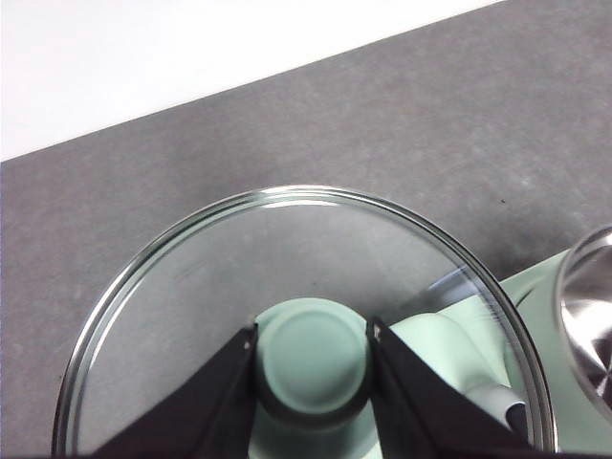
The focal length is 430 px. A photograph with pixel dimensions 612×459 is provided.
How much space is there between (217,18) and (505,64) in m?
0.373

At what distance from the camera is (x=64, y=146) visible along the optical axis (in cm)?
50.3

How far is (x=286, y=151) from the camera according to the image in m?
0.500

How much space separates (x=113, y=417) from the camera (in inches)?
5.85

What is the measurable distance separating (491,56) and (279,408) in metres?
0.607

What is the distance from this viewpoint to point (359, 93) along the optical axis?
549 millimetres

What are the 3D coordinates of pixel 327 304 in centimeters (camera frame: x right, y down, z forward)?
(0.4, 1.9, 11.2)

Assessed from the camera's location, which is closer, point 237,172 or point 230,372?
point 230,372

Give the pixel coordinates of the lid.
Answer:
[288, 249]

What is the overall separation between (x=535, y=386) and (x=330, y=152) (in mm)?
386

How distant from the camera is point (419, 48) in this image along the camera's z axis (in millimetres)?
593

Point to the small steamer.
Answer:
(585, 316)

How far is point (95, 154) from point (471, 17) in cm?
54.0

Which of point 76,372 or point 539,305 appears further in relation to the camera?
point 539,305

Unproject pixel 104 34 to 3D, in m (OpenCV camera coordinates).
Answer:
(-0.202, -0.189, 0.422)

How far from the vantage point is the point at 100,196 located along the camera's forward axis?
0.468 metres

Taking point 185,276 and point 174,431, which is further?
point 185,276

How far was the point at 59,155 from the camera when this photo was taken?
0.496 meters

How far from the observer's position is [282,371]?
10.2cm
